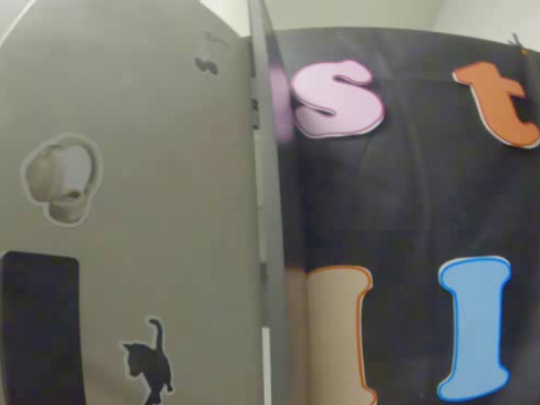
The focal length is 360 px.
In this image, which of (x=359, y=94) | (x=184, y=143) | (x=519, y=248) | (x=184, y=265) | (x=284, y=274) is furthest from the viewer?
(x=359, y=94)

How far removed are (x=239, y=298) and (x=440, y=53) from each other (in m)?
0.817

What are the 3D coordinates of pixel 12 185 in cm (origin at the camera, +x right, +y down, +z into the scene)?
(-11.4, -1.7, 13.0)

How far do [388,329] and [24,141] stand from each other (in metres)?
0.618

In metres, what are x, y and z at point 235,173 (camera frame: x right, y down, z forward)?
(-0.030, -0.030, 0.307)

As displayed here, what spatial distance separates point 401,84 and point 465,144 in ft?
0.652

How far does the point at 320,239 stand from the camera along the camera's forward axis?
0.642 metres

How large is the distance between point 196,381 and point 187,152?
0.185 m

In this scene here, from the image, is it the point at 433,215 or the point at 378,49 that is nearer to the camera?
the point at 433,215

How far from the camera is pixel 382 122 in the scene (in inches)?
27.09

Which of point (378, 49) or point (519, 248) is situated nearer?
point (519, 248)

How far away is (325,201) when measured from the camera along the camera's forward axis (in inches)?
25.99

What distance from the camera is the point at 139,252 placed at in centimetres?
19.3

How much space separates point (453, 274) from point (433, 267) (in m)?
0.043

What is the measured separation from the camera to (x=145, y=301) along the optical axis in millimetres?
186

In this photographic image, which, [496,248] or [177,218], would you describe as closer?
[177,218]

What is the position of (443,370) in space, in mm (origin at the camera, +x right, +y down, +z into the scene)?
(333, 329, 529)

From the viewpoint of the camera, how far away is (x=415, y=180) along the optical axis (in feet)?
2.106

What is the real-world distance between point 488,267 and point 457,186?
0.601 ft

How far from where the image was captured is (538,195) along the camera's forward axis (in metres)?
0.586

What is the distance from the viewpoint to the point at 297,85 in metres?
0.746

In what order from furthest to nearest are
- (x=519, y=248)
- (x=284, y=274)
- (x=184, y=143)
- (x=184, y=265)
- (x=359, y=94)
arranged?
1. (x=359, y=94)
2. (x=519, y=248)
3. (x=284, y=274)
4. (x=184, y=143)
5. (x=184, y=265)

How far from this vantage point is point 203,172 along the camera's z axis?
26.8cm
